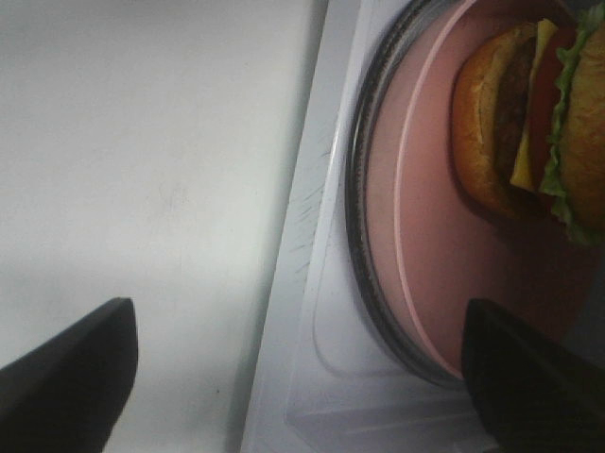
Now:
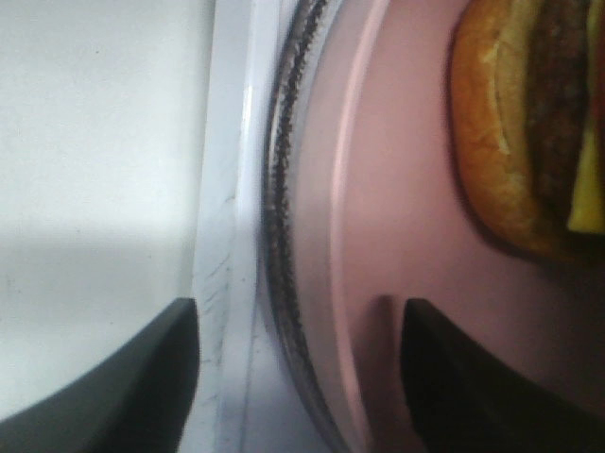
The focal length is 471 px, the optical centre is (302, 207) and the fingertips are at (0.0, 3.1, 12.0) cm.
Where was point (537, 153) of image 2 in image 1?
[498, 143]
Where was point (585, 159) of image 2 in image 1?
[522, 147]
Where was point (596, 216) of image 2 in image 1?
[527, 177]
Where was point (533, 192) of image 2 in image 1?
[494, 166]
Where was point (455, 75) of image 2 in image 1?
[456, 98]
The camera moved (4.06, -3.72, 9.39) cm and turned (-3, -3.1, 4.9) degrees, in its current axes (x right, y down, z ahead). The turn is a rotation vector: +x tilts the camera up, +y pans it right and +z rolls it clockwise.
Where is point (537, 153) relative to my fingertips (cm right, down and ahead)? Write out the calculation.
Same point in image 1: (498, 143)
Lens distortion: small
Corrected for the turn = (498, 143) rotated by (3, 3.1, -4.9) degrees = (523, 98)
Parallax in y = 98 - 153 = -55 px
Pixels from centre = 98 - 207 = -109 px
Depth = (focal length * move down - pixels from centre * move ahead) / parallax = (471 * (-3.72) - (-109) * 9.39) / (-55) = (-1752.12 - (-1023.51)) / (-55) = -728.61 / (-55) = 13.2 cm
Right of the camera = (x - centre x) * depth / focal length = (537 - 302) * 13.2 / 471 = 6.6 cm
Down from the camera = (y - centre y) * depth / focal length = (153 - 207) * 13.2 / 471 = -1.5 cm
From the fingertips = (right, down, depth) - fingertips = (6.6, -1.5, 13.2) - (0.0, 3.1, 12.0) = (6.6, -4.6, 1.2) cm
If I closed now, would that point be between the fingertips? no
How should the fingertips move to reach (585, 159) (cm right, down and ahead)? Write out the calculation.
Same point in image 1: (522, 147)
Lens distortion: small
Corrected for the turn = (522, 147) rotated by (3, 3.1, -4.9) degrees = (549, 99)
Parallax in y = 99 - 159 = -60 px
Pixels from centre = 99 - 207 = -108 px
Depth = (focal length * move down - pixels from centre * move ahead) / parallax = (471 * (-3.72) - (-108) * 9.39) / (-60) = (-1752.12 - (-1014.12)) / (-60) = -738 / (-60) = 12.3 cm
Right of the camera = (x - centre x) * depth / focal length = (585 - 302) * 12.3 / 471 = 7.4 cm
Down from the camera = (y - centre y) * depth / focal length = (159 - 207) * 12.3 / 471 = -1.3 cm
From the fingertips = (right, down, depth) - fingertips = (7.4, -1.3, 12.3) - (0.0, 3.1, 12.0) = (7.4, -4.4, 0.3) cm
If I closed now, would that point be between the fingertips? no
